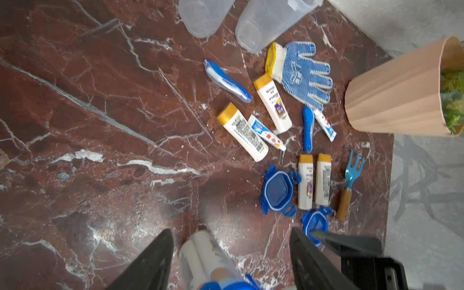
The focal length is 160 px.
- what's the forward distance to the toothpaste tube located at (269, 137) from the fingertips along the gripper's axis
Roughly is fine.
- 252 mm from the fingertips.
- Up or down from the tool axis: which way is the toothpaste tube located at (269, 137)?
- Go down.
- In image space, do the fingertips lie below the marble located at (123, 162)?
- Yes.
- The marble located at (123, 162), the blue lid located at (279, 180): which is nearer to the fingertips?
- Pretty sure it's the marble.
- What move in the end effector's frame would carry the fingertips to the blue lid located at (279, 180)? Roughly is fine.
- The gripper should go 112 mm right, 149 mm down and 235 mm forward.
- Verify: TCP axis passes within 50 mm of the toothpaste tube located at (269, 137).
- No
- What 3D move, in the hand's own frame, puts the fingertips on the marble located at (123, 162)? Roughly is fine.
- In the end effector's own frame, reaching the marble located at (123, 162) takes a move of 162 mm left, 46 mm down and 145 mm forward.
